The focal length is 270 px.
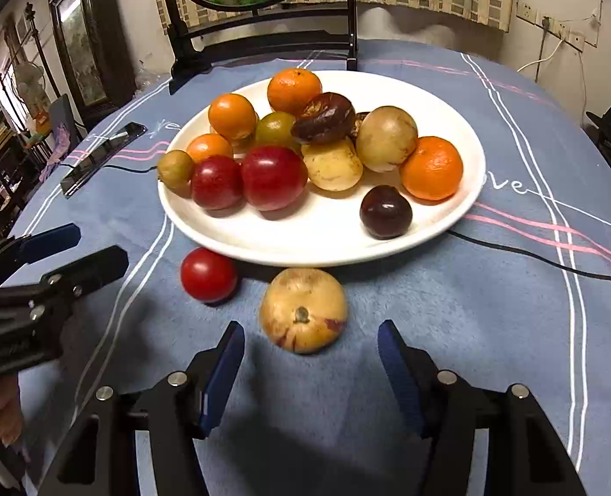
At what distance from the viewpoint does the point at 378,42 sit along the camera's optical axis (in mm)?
438

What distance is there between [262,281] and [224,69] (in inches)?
18.16

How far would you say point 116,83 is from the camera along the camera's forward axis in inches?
38.56

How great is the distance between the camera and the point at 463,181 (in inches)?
5.84

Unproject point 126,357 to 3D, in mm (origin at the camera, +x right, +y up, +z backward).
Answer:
(-113, -67, -130)

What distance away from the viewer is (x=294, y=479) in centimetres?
8.7

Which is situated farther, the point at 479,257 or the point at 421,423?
the point at 479,257

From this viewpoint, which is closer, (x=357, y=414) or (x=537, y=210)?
(x=357, y=414)

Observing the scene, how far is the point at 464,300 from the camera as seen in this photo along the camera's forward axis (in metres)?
0.125

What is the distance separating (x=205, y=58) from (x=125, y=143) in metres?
0.264

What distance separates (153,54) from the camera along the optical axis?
1.006 metres

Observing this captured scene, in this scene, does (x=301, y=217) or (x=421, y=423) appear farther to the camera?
(x=301, y=217)

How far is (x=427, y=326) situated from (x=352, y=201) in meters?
0.093

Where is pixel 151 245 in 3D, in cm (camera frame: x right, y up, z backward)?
(-11.8, 0.3, -18.0)

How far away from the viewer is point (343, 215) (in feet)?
0.547

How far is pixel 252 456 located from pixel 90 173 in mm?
381

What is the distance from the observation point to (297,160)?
0.152 metres

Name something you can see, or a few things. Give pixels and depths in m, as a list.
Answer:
- plate (316,244): 0.155 m
- red fruit (208,274): 0.132 m
- tan fruit (302,309): 0.112 m
